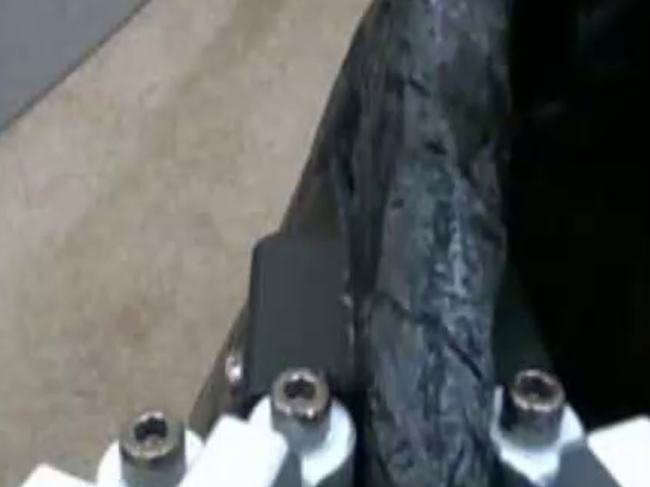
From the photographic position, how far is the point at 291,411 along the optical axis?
0.09m

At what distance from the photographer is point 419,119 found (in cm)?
11.3

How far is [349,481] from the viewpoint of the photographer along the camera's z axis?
9.3cm

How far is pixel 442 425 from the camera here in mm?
93

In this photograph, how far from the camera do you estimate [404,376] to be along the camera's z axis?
95 mm

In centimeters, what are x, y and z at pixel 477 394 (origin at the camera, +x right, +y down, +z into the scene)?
(1.9, 1.4, 9.6)

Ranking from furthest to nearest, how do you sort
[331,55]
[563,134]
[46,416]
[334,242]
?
[331,55], [46,416], [563,134], [334,242]

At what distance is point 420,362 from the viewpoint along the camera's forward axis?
96 millimetres

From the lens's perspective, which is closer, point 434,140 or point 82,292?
point 434,140

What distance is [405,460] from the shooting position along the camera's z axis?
90mm

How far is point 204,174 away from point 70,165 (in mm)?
118

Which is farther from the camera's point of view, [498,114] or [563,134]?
[563,134]

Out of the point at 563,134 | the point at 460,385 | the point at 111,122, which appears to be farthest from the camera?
the point at 111,122

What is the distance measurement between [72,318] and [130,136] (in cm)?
16.2

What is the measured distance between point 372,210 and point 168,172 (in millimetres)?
572

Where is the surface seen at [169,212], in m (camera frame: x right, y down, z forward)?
(-0.135, -0.021, 0.640)

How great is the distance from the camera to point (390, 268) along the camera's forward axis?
103 millimetres

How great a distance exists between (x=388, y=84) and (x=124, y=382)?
1.535ft

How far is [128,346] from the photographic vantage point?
1.859ft

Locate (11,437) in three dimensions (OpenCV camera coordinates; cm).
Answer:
(-21.9, 10.2, 51.3)

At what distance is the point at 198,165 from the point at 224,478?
0.60m

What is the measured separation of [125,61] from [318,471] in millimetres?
686
